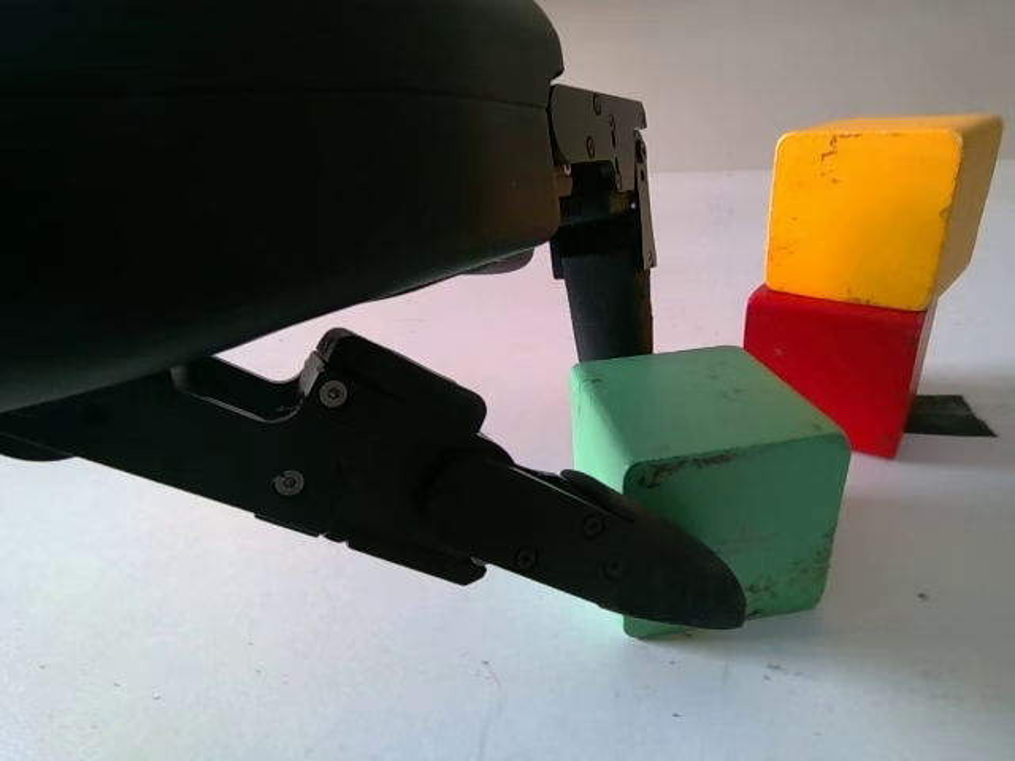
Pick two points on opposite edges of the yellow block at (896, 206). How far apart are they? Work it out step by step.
True size ≈ 5.7 cm
Opposite edges: (773, 195), (980, 215)
Size in the image = √((980 - 773)² + (215 - 195)²) = 208 px
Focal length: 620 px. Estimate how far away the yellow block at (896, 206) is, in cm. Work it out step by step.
Depth = focal length × true size / size in the image = 620 × 5.7 / 208 = 17.0 cm
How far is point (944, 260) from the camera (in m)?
0.161
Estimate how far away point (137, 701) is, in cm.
13.7
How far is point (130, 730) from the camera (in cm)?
13.1
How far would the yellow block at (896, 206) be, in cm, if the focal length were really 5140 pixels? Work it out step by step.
Depth = focal length × true size / size in the image = 5140 × 5.7 / 208 = 140.9 cm
